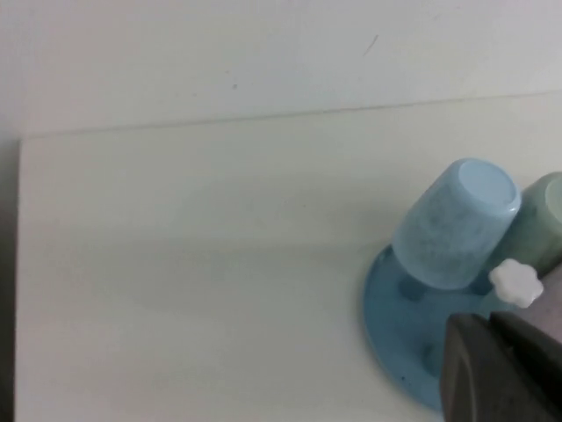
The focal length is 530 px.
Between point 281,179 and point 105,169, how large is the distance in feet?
0.604

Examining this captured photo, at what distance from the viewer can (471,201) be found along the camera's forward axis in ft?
1.203

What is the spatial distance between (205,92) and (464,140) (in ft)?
1.065

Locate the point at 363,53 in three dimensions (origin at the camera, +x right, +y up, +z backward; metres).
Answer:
(0.092, 0.177, -0.571)

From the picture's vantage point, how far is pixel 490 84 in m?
0.660

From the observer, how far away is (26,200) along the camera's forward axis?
1.695ft

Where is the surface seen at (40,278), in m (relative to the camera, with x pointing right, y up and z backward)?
(-0.208, -0.053, -0.471)

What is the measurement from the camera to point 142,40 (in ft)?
1.590

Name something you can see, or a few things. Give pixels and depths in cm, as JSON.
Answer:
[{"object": "mint-green cup", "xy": [540, 220], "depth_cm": 38.5}]

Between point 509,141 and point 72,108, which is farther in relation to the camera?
point 509,141

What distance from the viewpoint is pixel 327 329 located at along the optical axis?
46.9 centimetres

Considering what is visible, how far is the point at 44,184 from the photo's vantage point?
0.531 m

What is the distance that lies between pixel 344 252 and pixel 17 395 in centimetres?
30.8

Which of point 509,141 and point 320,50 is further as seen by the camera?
point 509,141

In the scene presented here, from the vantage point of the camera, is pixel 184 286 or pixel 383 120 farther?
pixel 383 120

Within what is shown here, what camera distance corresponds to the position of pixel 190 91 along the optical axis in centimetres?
54.8

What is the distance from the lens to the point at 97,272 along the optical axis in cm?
48.1

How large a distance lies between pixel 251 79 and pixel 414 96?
0.209 meters
